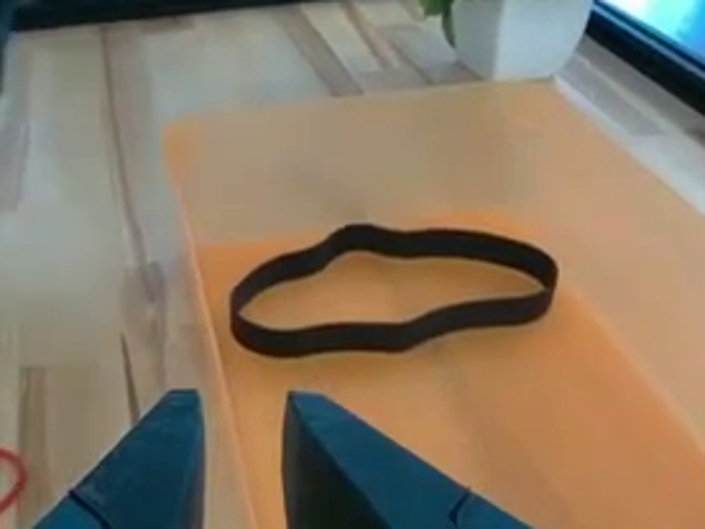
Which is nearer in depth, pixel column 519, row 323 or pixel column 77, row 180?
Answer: pixel column 519, row 323
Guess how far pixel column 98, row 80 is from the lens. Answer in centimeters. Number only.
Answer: 57.1
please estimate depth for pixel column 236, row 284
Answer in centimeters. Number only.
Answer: 38.6
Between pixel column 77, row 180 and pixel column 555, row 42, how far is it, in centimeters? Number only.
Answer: 31.3
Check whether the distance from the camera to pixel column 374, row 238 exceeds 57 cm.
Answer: no
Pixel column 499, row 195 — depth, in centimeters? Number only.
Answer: 44.8
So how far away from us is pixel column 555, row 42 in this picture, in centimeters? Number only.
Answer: 56.6
